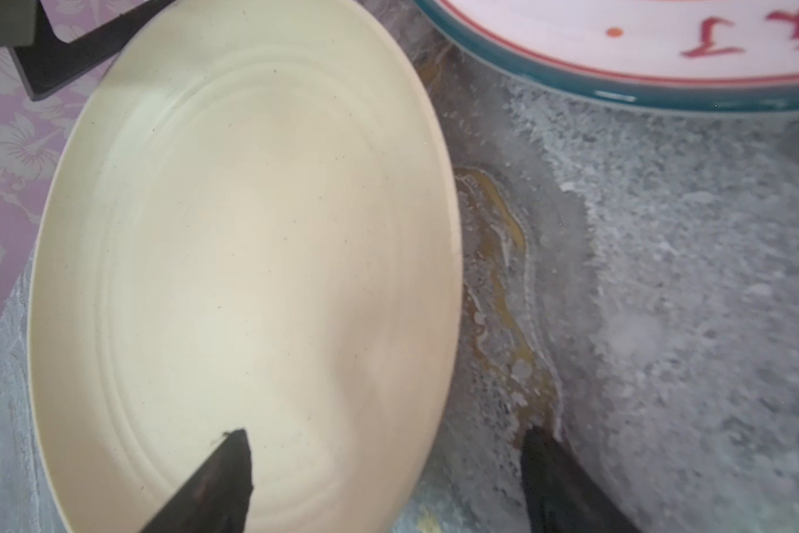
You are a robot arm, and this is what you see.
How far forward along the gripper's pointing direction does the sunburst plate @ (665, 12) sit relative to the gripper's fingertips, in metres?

0.044m

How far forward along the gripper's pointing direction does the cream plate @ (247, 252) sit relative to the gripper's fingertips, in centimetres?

6.6cm

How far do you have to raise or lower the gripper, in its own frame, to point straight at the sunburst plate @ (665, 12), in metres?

up 0.090m

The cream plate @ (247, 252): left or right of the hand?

left

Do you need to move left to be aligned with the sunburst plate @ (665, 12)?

no

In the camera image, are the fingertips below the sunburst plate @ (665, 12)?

yes

